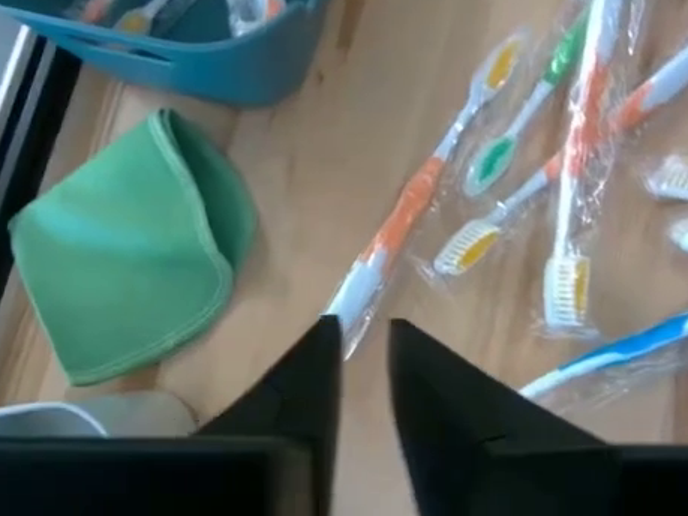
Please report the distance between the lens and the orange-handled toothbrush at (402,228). 0.227 m from the camera.
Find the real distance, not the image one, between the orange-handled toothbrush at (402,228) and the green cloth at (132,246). Around 0.126 m, point to point.
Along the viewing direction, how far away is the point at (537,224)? Depth: 0.224 m.
